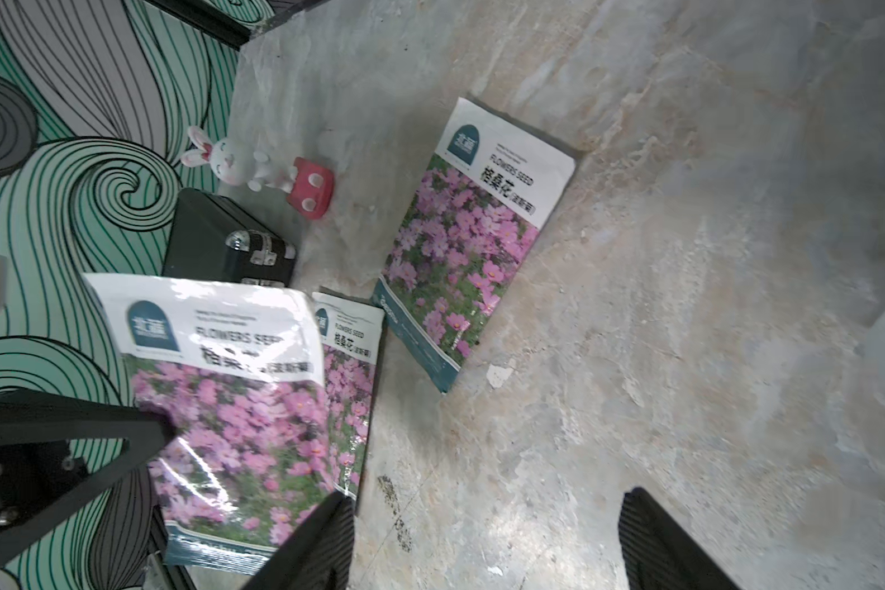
the magenta hollyhock packet near x=494, y=179 measured length: 16.7 centimetres
estimated depth of the magenta hollyhock packet near x=494, y=179: 25.9 centimetres
